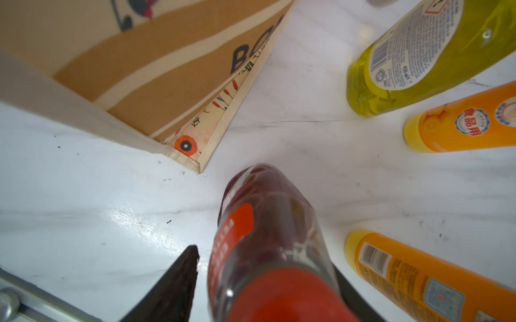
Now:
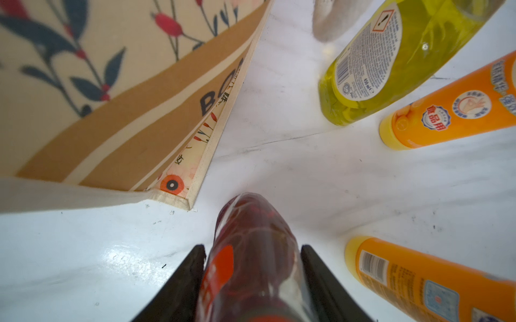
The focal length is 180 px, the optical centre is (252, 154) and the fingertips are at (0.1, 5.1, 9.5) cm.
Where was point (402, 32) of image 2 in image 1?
[461, 16]
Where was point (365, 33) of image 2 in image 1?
[415, 15]
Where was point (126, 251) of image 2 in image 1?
[135, 201]
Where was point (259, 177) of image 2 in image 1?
[272, 155]
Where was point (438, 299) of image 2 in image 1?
[440, 298]
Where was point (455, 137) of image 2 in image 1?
[488, 146]
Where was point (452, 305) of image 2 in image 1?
[455, 305]
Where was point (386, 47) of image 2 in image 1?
[438, 32]
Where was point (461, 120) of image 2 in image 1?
[502, 128]
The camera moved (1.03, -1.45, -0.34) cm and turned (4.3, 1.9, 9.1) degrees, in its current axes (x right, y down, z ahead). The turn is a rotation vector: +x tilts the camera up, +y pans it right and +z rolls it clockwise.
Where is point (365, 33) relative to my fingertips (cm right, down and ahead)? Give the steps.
In image 1: (415, 15)
Lens distortion: small
Corrected for the turn = (415, 15) rotated by (-4.3, -1.9, -9.1) degrees = (375, 17)
Shift in y = 17 − 33 = -16 px
Pixels from centre = 17 − 154 = -137 px
Depth = (focal length × move down − pixels from centre × move ahead) / shift = (180 × (-1.45) − (-137) × (-0.34)) / (-16) = (-261 − 46.58) / (-16) = -307.58 / (-16) = 19.2 cm
Right of the camera ≈ 12.2 cm
Down from the camera ≈ -12.0 cm
Offset = (right, down, depth) − fingertips = (12.2, -12.0, 19.2) − (0.1, 5.1, 9.5) = (12.1, -17.1, 9.7) cm
Between the fingers? no
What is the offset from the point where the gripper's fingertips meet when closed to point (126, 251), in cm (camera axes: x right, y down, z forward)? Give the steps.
In image 1: (135, 201)
Lens distortion: small, but non-square pixels can throw off triangulation
Estimated depth ≈ 20.3 cm
Right of the camera ≈ -14.1 cm
Down from the camera ≈ 10.3 cm
Offset = (right, down, depth) − fingertips = (-14.1, 10.3, 20.3) − (0.1, 5.1, 9.5) = (-14.2, 5.2, 10.8) cm
Between the fingers? no
